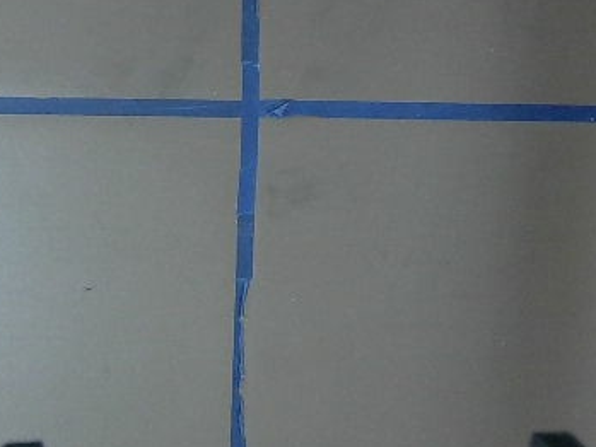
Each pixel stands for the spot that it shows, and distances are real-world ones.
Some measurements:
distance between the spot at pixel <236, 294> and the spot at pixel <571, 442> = 34cm
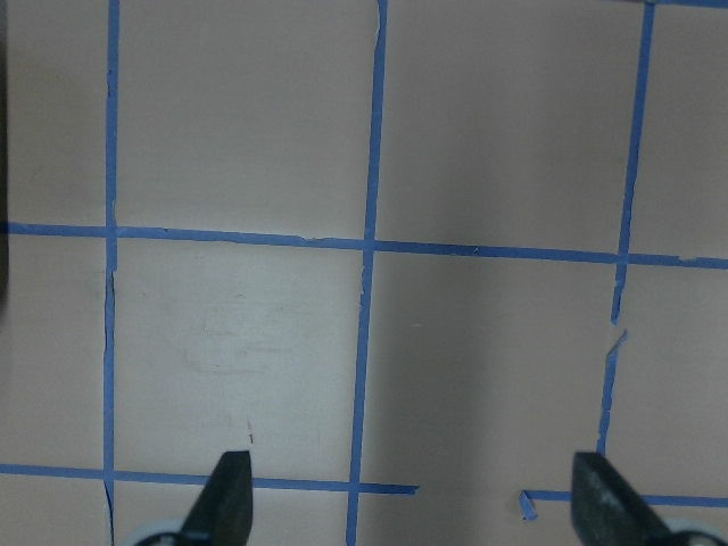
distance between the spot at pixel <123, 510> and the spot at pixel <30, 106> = 39cm
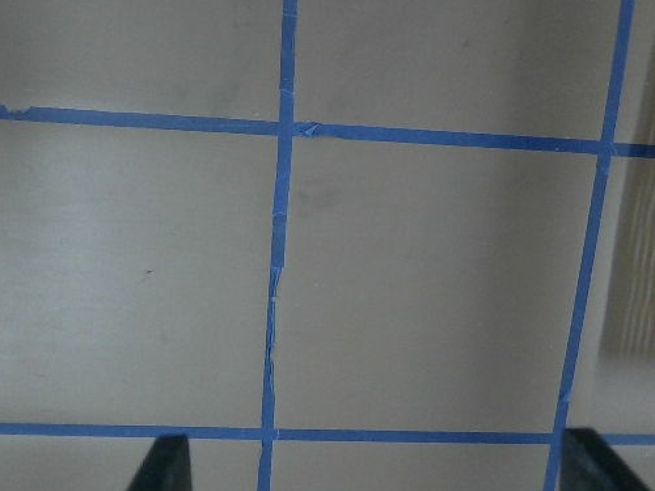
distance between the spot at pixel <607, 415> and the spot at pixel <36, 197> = 47cm
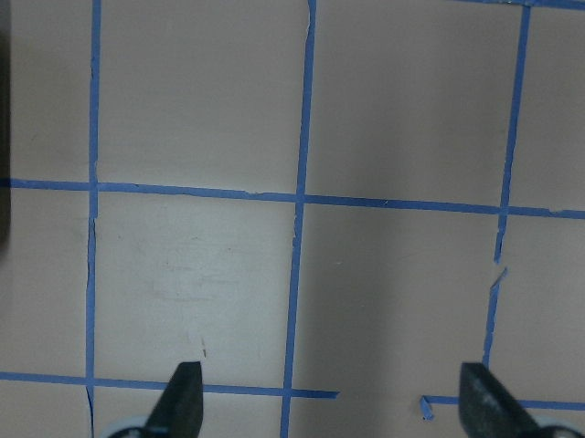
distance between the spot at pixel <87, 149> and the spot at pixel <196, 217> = 15cm
